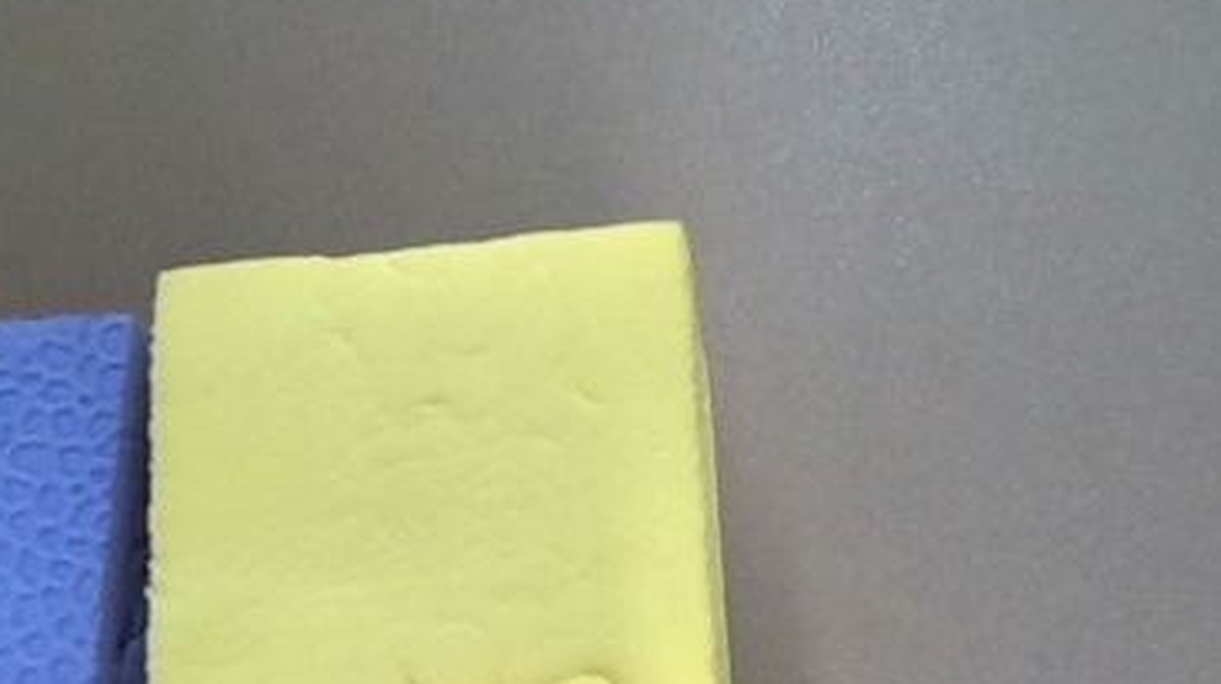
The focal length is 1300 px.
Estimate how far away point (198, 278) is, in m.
0.15
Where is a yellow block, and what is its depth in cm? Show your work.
Location: (438, 458)
Edge pixels: (152, 509), (712, 489)
Span in pixels = √((712 - 152)² + (509 - 489)²) = 560 px
Physical span ≈ 6.4 cm
Distance from the camera = focal length × physical span / span in pixels = 1300 × 6.4 / 560 = 14.9 cm
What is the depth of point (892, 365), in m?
0.20
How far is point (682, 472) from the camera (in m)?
0.14
